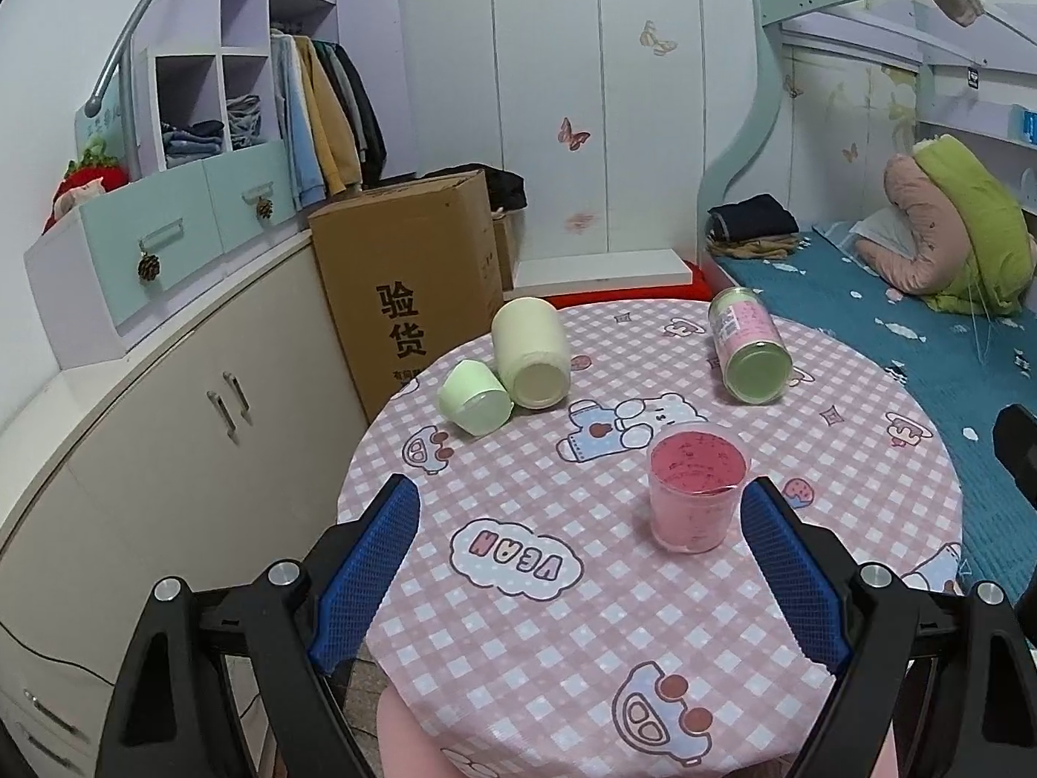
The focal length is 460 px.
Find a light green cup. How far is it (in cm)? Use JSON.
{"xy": [474, 400], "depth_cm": 38.8}
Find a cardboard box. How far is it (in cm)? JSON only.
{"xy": [408, 255], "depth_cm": 107.2}
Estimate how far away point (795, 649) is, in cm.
20.7
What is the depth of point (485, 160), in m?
1.616
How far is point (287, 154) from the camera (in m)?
1.015
